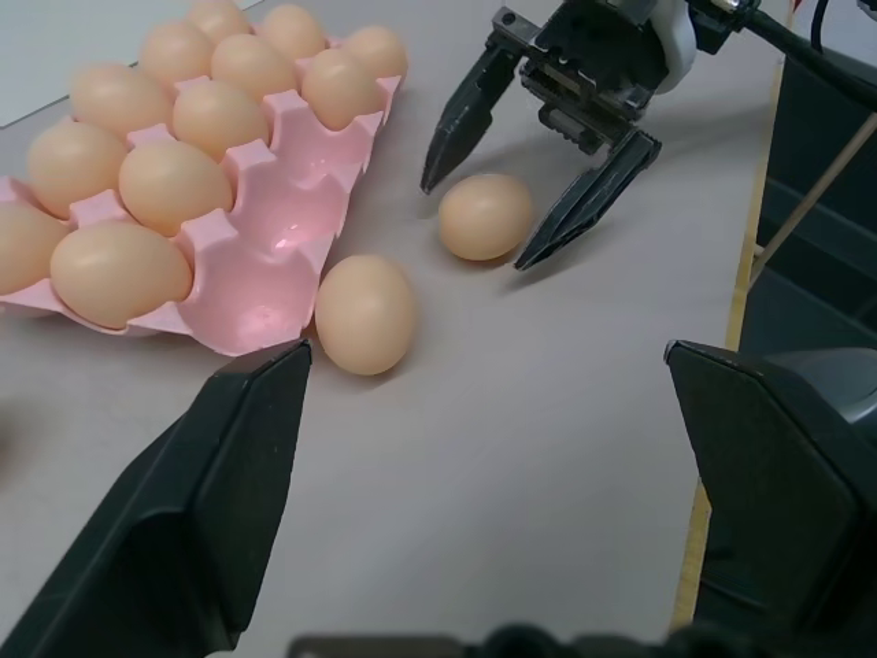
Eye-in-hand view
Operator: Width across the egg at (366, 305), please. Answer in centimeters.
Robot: I'd estimate 3.7 centimeters.
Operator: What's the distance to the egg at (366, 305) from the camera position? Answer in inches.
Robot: 7.4 inches from the camera.
